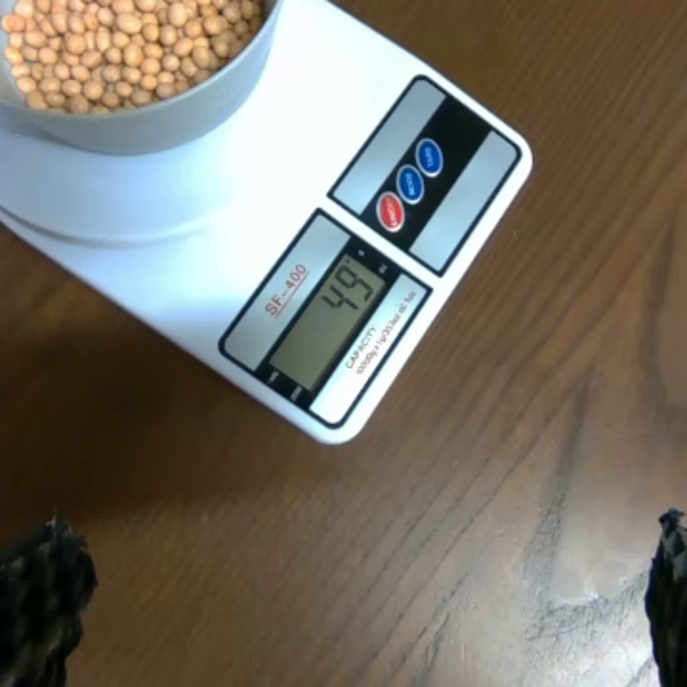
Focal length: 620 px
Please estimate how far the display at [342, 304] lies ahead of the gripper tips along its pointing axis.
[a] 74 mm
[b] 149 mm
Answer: b
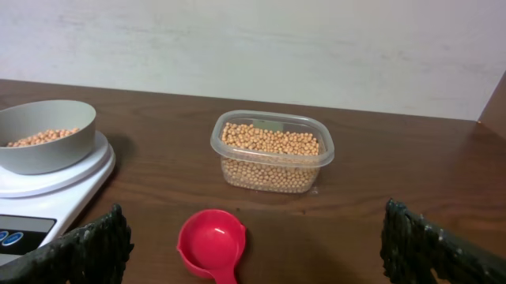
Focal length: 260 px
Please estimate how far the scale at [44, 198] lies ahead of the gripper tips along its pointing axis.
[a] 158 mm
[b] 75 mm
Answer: a
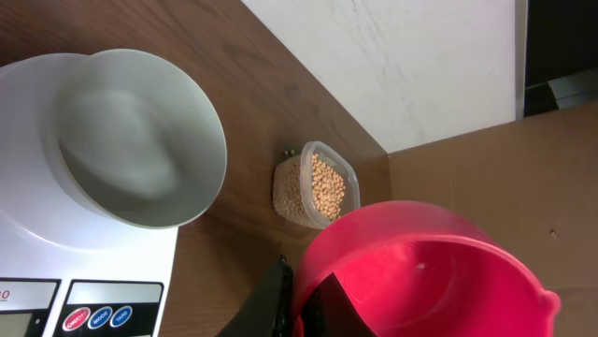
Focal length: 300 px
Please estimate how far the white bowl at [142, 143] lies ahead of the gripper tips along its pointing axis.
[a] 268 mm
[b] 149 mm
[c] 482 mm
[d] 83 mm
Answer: b
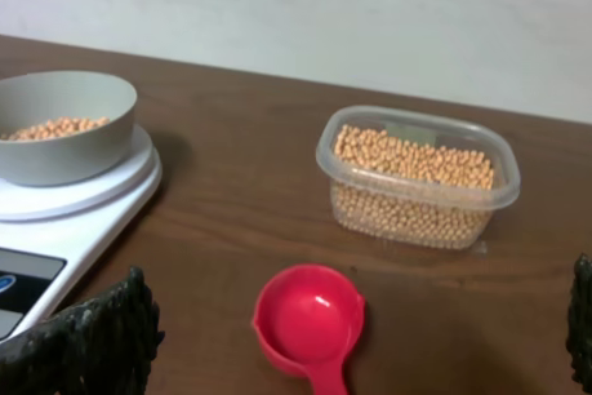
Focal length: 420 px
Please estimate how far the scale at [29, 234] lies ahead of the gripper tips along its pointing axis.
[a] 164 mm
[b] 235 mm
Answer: a
